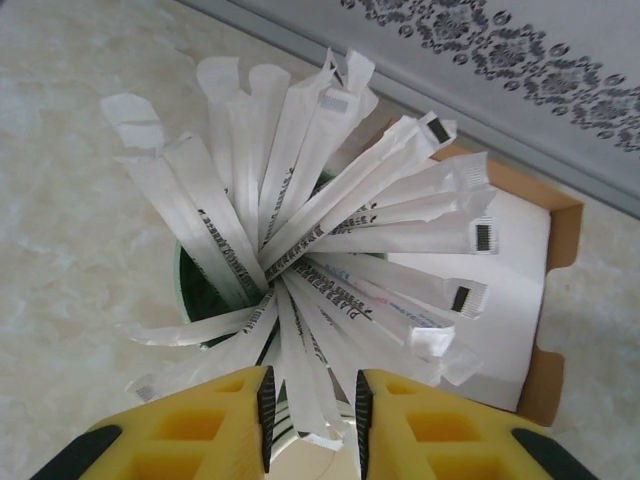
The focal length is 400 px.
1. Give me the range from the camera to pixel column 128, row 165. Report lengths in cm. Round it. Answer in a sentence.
The z-distance from the camera to pixel column 128, row 165 is 13 cm.
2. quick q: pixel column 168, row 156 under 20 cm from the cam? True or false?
true
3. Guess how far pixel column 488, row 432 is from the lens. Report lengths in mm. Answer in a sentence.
Pixel column 488, row 432 lies at roughly 64 mm from the camera.
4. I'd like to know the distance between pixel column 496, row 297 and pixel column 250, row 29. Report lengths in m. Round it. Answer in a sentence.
The distance separating pixel column 496, row 297 and pixel column 250, row 29 is roughly 0.35 m.
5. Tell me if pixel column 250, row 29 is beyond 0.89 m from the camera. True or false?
false
